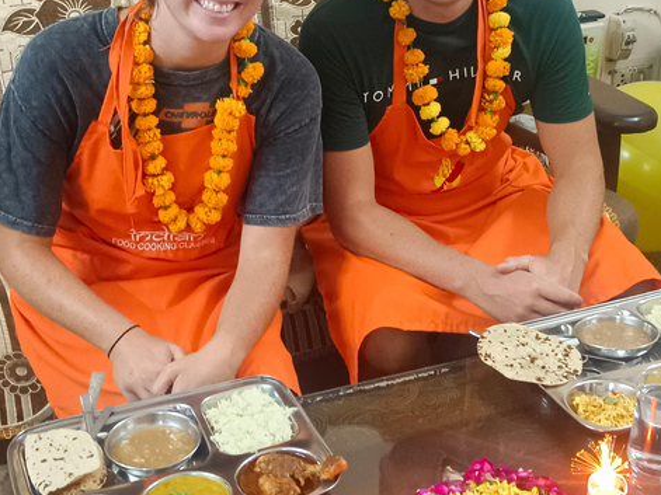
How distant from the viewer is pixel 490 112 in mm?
1978

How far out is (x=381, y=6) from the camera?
1875 millimetres

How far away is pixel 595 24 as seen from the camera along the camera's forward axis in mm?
3384

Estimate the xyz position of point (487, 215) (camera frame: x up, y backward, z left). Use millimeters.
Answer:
(72, -2084, -349)

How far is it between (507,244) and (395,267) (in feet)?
0.88

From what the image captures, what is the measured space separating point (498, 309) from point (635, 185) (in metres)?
1.33

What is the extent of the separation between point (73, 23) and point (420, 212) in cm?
83

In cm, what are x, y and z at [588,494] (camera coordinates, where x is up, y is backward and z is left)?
(-34, -129, -35)

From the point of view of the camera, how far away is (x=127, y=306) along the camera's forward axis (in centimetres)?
175

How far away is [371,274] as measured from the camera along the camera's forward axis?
1.88 meters

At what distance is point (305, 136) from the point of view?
5.62 ft

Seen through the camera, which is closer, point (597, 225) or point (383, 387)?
point (383, 387)

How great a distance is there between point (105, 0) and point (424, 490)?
1.48 m

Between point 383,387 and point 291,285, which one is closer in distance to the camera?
point 383,387

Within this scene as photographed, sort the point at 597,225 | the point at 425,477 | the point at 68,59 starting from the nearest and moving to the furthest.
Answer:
the point at 425,477
the point at 68,59
the point at 597,225

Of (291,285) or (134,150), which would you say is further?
(291,285)

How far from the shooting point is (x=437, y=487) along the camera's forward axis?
4.17 ft

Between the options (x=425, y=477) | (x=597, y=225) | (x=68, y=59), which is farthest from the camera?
(x=597, y=225)

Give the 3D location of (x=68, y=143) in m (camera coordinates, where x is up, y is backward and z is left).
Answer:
(0.18, -1.63, 0.46)

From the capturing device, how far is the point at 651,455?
1334 millimetres

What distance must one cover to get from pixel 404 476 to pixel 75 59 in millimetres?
878

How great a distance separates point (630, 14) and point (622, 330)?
2.25 m

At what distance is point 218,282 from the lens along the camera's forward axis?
71.7 inches
